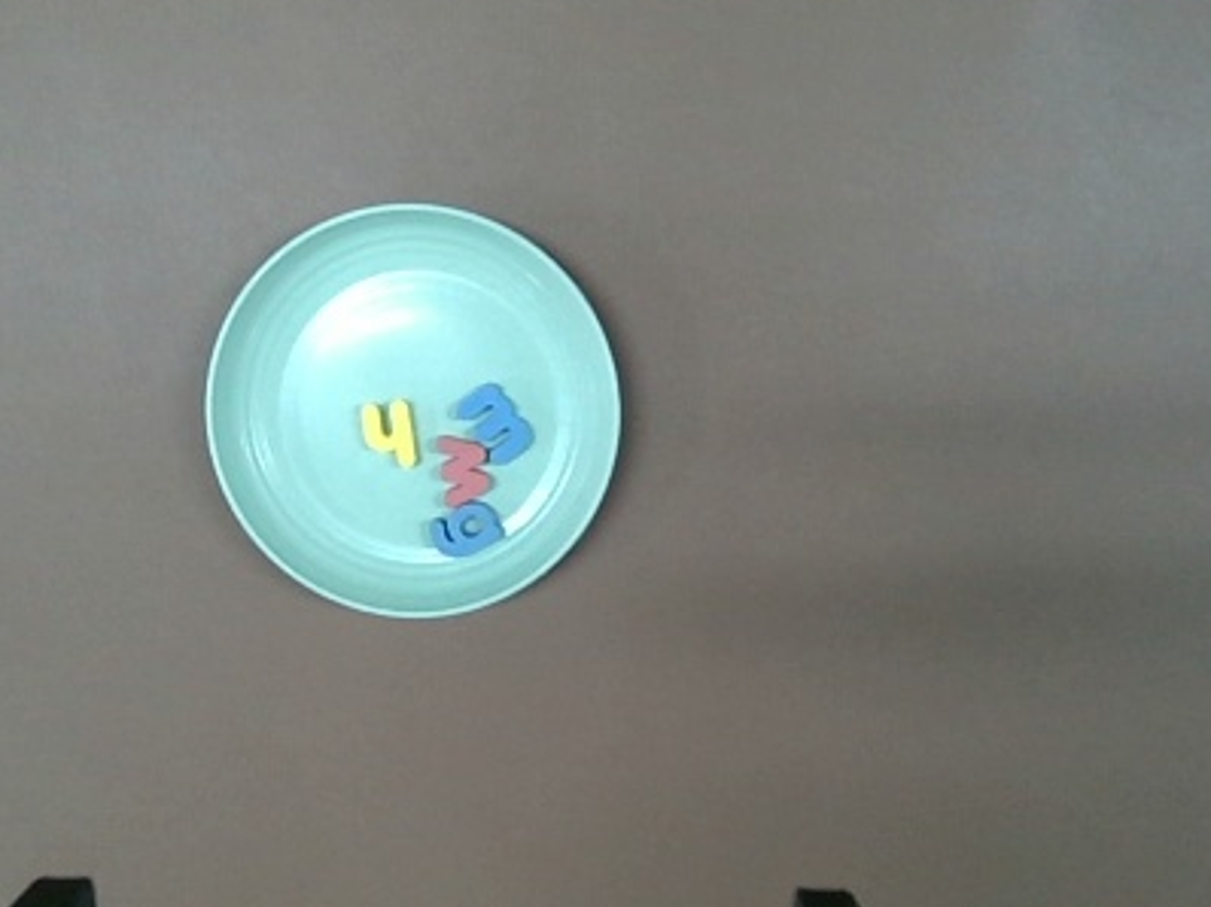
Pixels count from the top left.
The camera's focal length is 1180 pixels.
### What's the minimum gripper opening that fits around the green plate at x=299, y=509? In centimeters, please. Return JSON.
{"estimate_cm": 20.0}

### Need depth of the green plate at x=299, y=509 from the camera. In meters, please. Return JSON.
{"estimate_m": 0.592}

